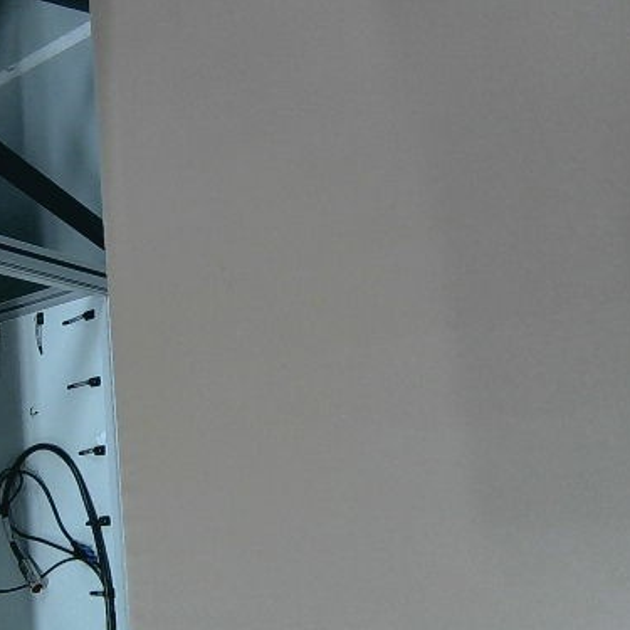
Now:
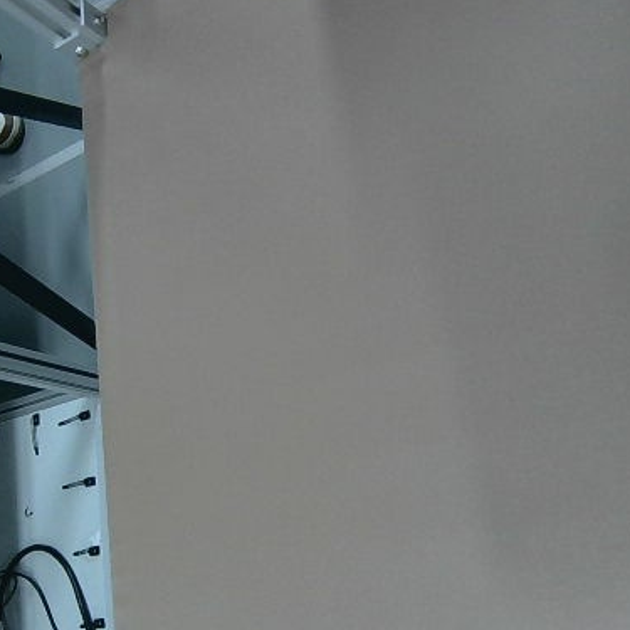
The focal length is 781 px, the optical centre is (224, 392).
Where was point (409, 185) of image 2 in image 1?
[443, 55]
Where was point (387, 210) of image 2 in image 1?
[418, 83]
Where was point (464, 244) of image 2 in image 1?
[502, 120]
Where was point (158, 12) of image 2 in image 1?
out of view
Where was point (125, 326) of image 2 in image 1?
[132, 211]
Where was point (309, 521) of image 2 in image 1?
[323, 416]
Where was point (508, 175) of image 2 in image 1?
[554, 43]
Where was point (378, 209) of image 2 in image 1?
[409, 81]
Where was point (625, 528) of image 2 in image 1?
out of view
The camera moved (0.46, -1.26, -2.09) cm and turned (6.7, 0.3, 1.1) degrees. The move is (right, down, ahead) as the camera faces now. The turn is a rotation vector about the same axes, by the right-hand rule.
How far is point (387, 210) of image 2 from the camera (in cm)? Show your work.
In image 1: (418, 83)
Lens distortion: small
Corrected for the turn = (418, 83) rotated by (-6.7, -0.3, -1.1) degrees = (401, 181)
Parallax in y = 181 − 210 = -29 px
Pixels from centre = 181 − 392 = -211 px
Depth = (focal length × move down − pixels from centre × move ahead) ÷ parallax = (781 × (-1.26) − (-211) × (-2.09)) ÷ (-29) = (-984.06 − 440.99) ÷ (-29) = -1425.05 ÷ (-29) = 49.1 cm
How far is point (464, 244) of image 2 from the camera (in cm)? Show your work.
In image 1: (502, 120)
Lens distortion: small
Corrected for the turn = (502, 120) rotated by (-6.7, -0.3, -1.1) degrees = (484, 214)
Parallax in y = 214 − 244 = -30 px
Pixels from centre = 214 − 392 = -178 px
Depth = (focal length × move down − pixels from centre × move ahead) ÷ parallax = (781 × (-1.26) − (-178) × (-2.09)) ÷ (-30) = (-984.06 − 372.02) ÷ (-30) = -1356.08 ÷ (-30) = 45.2 cm
